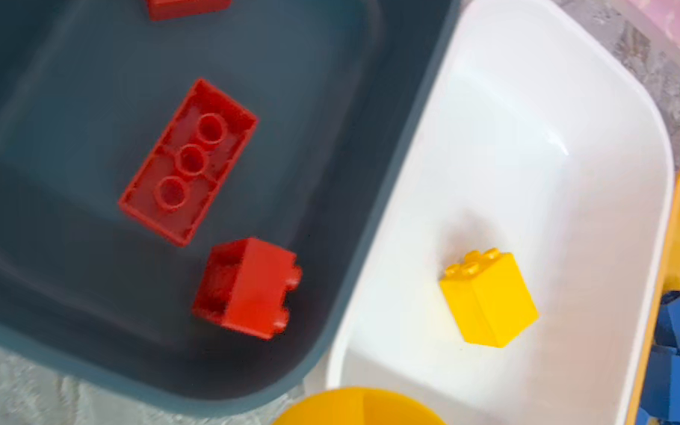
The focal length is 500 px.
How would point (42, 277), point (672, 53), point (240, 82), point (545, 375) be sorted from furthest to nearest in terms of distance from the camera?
point (672, 53), point (545, 375), point (240, 82), point (42, 277)

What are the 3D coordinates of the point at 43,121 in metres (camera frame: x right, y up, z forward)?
(-0.128, 0.036, 0.219)

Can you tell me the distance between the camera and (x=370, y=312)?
27.2 centimetres

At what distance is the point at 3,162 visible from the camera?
211 millimetres

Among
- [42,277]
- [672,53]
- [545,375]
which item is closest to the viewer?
[42,277]

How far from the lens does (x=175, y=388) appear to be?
7.04 inches

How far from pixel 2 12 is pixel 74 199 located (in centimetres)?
7.2

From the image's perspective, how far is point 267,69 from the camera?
26.5cm

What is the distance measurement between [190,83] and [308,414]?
20.1cm

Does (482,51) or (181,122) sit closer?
(181,122)

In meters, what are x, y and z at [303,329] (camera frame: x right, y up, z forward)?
(-0.015, -0.044, 0.203)

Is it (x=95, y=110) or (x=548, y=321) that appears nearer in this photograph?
(x=95, y=110)

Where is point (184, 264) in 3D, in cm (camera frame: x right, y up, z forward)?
(-7.2, -2.3, 23.5)

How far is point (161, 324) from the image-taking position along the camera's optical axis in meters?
0.227

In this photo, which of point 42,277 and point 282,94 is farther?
point 282,94

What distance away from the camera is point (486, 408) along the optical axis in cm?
29.5

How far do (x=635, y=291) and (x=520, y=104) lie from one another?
0.127 m

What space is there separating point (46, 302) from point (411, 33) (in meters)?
0.205

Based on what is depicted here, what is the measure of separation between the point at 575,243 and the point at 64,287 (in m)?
0.289

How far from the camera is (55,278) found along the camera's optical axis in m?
0.213

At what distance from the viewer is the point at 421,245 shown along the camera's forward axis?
0.291 meters

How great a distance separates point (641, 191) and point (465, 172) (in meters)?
0.103

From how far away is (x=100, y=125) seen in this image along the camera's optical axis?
22.9cm
